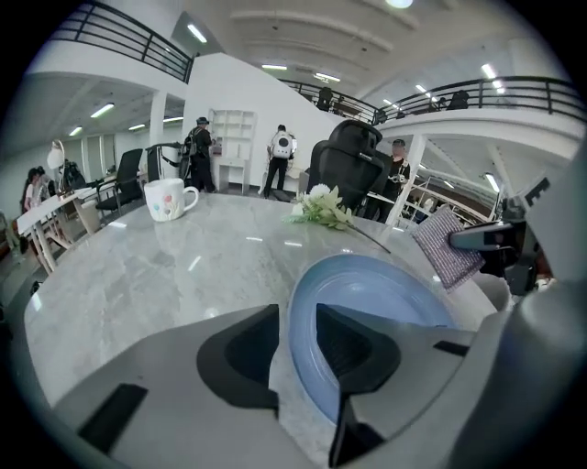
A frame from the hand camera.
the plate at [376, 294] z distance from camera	202 millimeters
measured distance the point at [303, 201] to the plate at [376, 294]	324 millimeters
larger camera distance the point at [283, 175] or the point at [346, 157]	the point at [283, 175]
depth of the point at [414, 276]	271 millimeters
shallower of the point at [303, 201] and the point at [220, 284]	the point at [220, 284]
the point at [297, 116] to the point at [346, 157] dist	3156 millimeters
